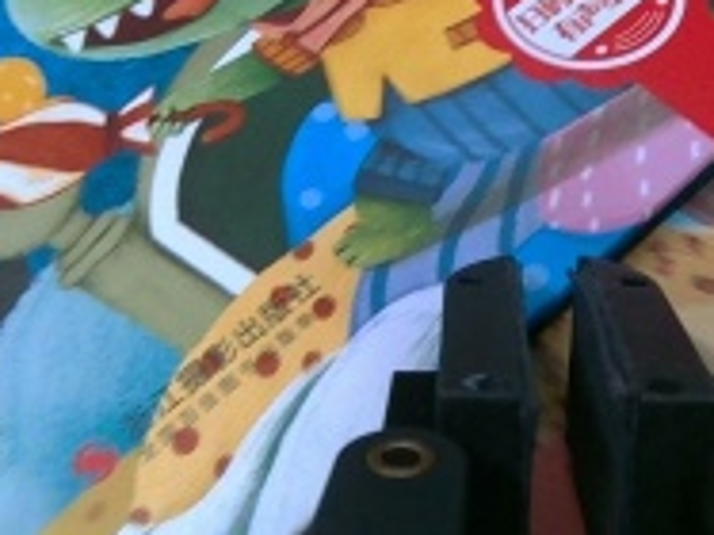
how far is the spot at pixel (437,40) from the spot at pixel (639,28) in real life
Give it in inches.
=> Close to 1.2 inches.
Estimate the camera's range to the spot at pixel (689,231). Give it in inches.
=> Maybe 4.0 inches.
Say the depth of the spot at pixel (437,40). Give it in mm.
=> Its depth is about 126 millimetres.
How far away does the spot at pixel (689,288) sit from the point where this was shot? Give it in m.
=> Estimated at 0.111 metres.
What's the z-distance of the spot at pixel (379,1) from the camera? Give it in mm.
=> 135 millimetres, roughly.
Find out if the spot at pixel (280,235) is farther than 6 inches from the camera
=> No.
